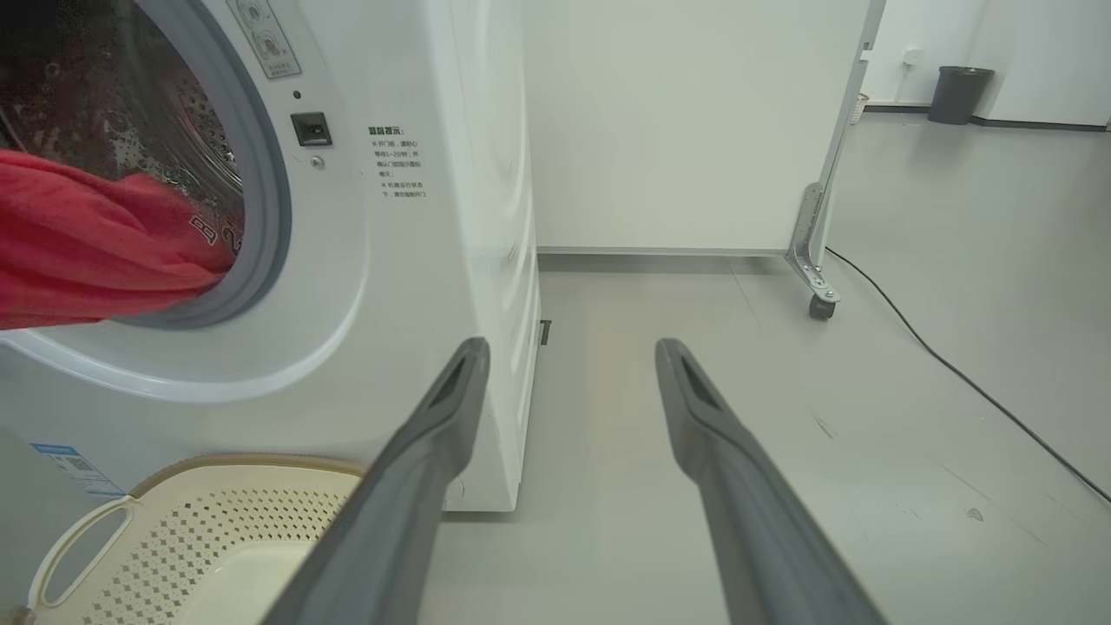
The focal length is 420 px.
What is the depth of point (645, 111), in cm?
77.1
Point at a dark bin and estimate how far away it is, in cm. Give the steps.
Position in the image: (960, 95)
Opposite edges: (935, 88), (979, 100)
Span in the image = sqrt((979 - 935)^2 + (100 - 88)^2) = 46 px
Actual span ≈ 27.6 cm
Depth = focal length * actual span / span in the image = 420 * 27.6 / 46 = 252.0 cm
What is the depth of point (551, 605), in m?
0.458
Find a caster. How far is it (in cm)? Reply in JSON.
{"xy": [816, 303], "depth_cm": 83.0}
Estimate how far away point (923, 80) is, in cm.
272.9
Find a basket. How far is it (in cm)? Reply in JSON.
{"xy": [200, 537], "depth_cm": 46.9}
